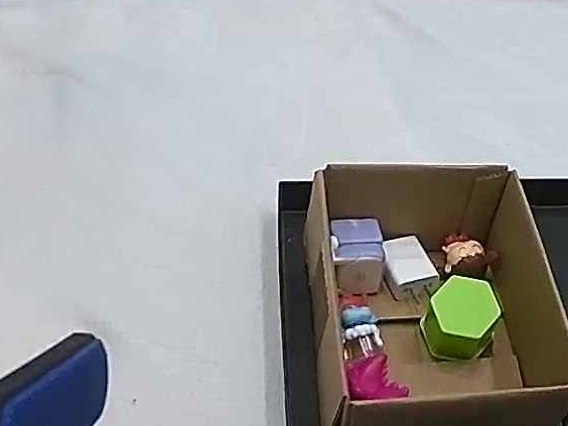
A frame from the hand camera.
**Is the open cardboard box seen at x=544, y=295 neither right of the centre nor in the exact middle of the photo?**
no

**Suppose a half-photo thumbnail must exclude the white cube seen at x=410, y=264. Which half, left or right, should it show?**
left

